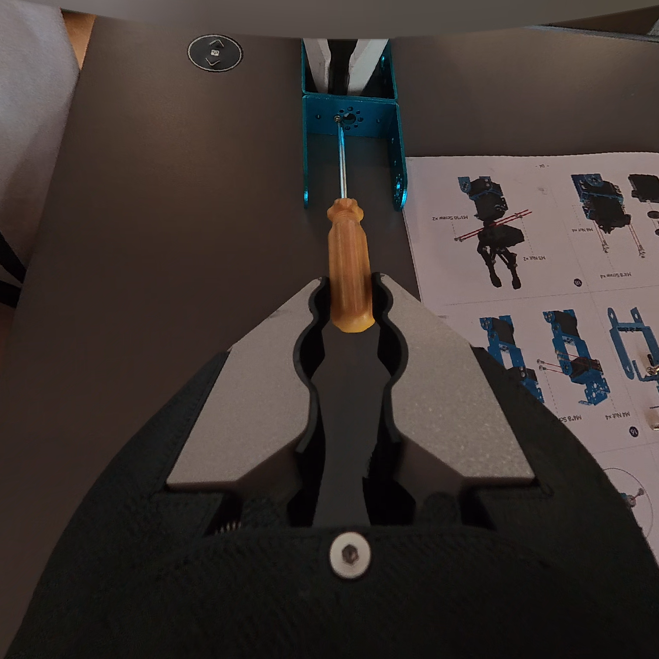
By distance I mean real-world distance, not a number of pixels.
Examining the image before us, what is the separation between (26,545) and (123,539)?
12.9 centimetres

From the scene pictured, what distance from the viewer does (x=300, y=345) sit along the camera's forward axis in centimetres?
9.8

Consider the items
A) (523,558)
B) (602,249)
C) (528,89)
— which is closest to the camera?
(523,558)

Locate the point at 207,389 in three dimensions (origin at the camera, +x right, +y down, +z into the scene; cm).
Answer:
(-2.8, 1.3, 8.6)

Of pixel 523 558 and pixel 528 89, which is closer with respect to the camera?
pixel 523 558

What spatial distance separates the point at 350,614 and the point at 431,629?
0.033 ft

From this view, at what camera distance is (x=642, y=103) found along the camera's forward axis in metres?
0.25

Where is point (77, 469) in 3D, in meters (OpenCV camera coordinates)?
(-0.102, 0.056, 0.157)

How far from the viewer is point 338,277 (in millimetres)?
141

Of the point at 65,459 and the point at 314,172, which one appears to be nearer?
the point at 65,459

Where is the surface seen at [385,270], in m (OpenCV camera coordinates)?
(0.032, -0.034, 0.192)

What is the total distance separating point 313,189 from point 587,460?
0.610 ft

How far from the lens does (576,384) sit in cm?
17.8

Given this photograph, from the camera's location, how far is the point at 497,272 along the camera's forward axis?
19.5 centimetres

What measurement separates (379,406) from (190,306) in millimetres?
105

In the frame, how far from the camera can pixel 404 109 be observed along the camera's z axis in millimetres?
227

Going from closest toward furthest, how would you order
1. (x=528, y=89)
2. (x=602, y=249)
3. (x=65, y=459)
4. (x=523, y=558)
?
(x=523, y=558) < (x=65, y=459) < (x=602, y=249) < (x=528, y=89)

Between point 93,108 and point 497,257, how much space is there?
0.827 ft

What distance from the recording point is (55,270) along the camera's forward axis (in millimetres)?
180

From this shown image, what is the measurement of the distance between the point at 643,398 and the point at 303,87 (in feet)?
0.83

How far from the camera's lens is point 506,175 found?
0.709 ft

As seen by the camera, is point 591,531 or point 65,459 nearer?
point 591,531

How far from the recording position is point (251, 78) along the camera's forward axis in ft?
0.74
